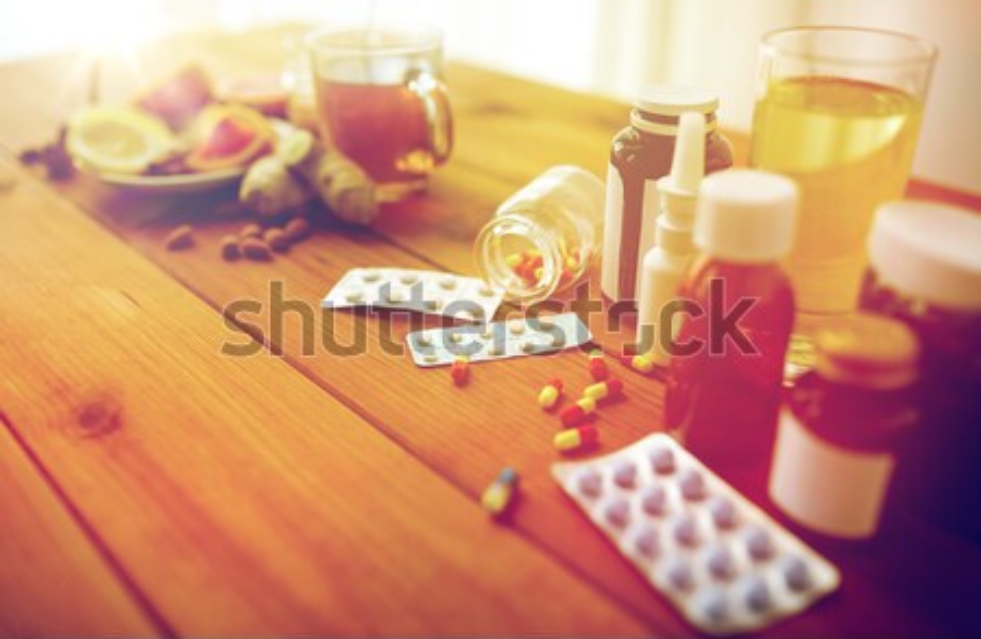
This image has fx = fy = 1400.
Relative to the camera, the glass of yellow juice sits at a depth of 53.1cm.
The z-distance from the camera to the spray bottle near 672,238 is 54.2cm.
The camera depth at the blister pack of pills near 696,537 is 48.0cm.
Checking the surface at 855,382 against the plastic medicine bottle near 727,334, the farther from the camera turns out to be the plastic medicine bottle near 727,334.
From the viewpoint of this photo, the surface at 463,249 is 68.5cm away.
The camera depth at the surface at 759,391 is 51.8cm.
The spray bottle near 672,238 and the glass of yellow juice near 838,153 sit about 7.0cm from each other.
The actual distance between the blister pack of pills near 696,537 and the plastic medicine bottle near 727,334 is close to 8.5cm.
